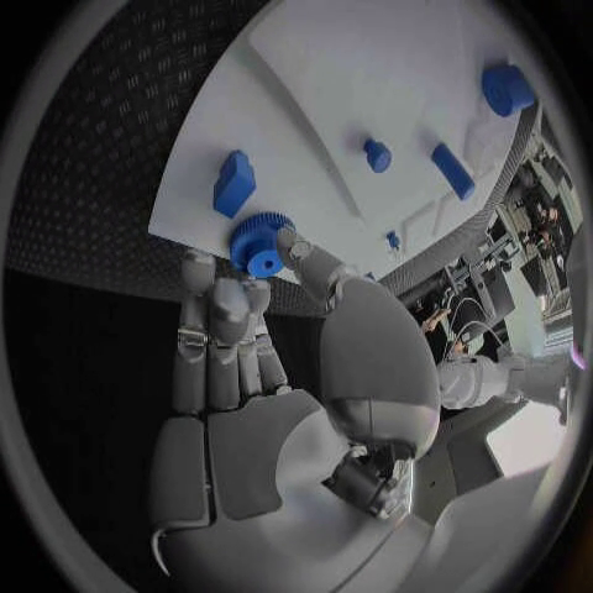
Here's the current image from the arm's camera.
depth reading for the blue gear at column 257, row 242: 0.12 meters
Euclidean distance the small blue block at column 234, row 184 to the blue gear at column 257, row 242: 0.06 meters
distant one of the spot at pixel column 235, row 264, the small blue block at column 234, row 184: the spot at pixel column 235, row 264
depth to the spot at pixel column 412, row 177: 0.10 meters
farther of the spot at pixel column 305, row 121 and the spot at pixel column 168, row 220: the spot at pixel column 168, row 220
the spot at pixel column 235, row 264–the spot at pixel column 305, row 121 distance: 0.10 meters
